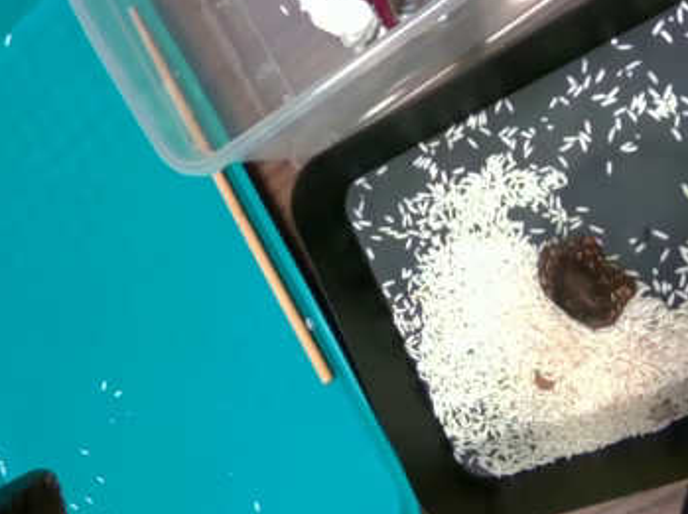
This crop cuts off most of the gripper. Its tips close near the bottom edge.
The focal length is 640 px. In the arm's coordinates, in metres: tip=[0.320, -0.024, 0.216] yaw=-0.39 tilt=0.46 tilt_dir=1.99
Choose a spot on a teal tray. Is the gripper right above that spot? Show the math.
Teal tray: pixel (105, 351)
Going straight down, the gripper lands at: (531, 296)
Offset right in the image ≈ -0.258 m
Offset up in the image ≈ -0.051 m
Image right, in the arm's axes = (cos(yaw), sin(yaw)) = (cos(-0.39), sin(-0.39)) = (0.925, -0.380)
Image up, in the arm's axes = (-sin(yaw), cos(yaw)) = (0.380, 0.925)
Move = offset right × image right + offset up × image up = -0.258 × (0.925, -0.380) + (-0.051) × (0.380, 0.925) = (-0.258, 0.051) m
Target = tip + move = (0.320, -0.024) + (-0.258, 0.051) = (0.062, 0.027) m
Distance to move = √((-0.258)² + 0.051²) = 0.263 m
Lined up (within 0.02 m)? 0.263 ≥ 0.02, so no
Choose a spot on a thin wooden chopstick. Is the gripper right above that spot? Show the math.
Thin wooden chopstick: pixel (192, 128)
Going straight down, the gripper lands at: (531, 296)
Offset right in the image ≈ -0.132 m
Offset up in the image ≈ 0.073 m
Image right, in the arm's axes = (cos(yaw), sin(yaw)) = (cos(-0.39), sin(-0.39)) = (0.925, -0.380)
Image up, in the arm's axes = (-sin(yaw), cos(yaw)) = (0.380, 0.925)
Move = offset right × image right + offset up × image up = -0.132 × (0.925, -0.380) + 0.073 × (0.380, 0.925) = (-0.094, 0.118) m
Target = tip + move = (0.320, -0.024) + (-0.094, 0.118) = (0.226, 0.094) m
Distance to move = √((-0.094)² + 0.118²) = 0.151 m
Lined up (within 0.02 m)? 0.151 ≥ 0.02, so no
